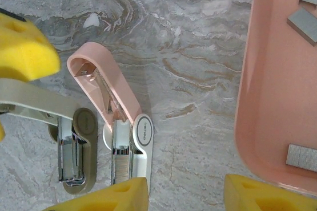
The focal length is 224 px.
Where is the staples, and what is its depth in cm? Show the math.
Pixel: (314, 159)
Endpoints: (311, 170), (316, 149)
Apparent size = sqrt((316 - 311)^2 + (170 - 149)^2) = 22 px
Actual size: about 1.2 cm
Depth = focal length * actual size / apparent size = 224 * 1.2 / 22 = 12.2 cm
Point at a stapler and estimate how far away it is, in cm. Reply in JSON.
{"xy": [103, 85], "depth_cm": 14.2}
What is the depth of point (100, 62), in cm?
12.4
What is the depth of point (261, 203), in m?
0.07
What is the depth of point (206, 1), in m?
0.19
